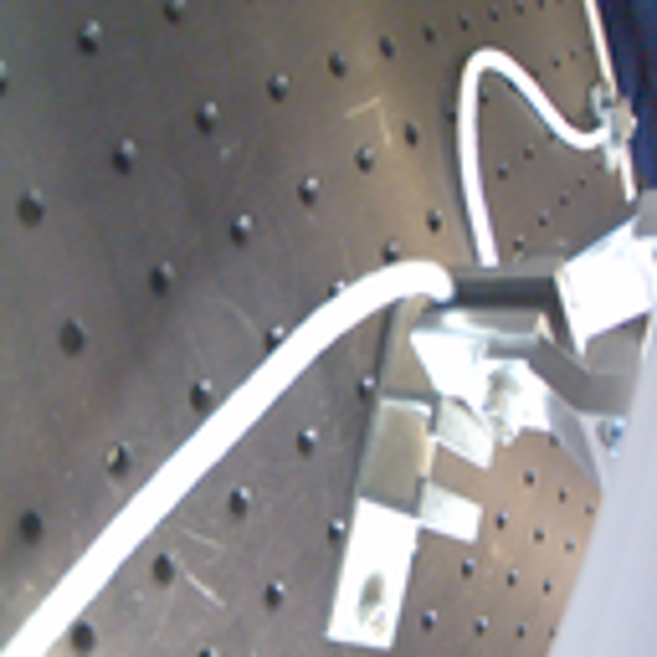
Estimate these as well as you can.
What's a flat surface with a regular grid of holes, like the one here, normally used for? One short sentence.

It's normally used for mounting parts and fixtures at repeatable positions.

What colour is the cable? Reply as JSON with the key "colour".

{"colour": "white"}

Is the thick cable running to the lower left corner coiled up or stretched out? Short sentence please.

It's stretched out, with a bend at its upper end.

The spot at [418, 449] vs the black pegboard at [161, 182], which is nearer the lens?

The black pegboard.

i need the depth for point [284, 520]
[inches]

About 6.3 inches.

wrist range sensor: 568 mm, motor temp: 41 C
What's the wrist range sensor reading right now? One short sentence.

The wrist range sensor reads 568 mm.

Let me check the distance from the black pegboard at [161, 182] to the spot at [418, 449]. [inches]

About 4.3 inches.

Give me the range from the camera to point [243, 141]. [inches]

About 6.1 inches.

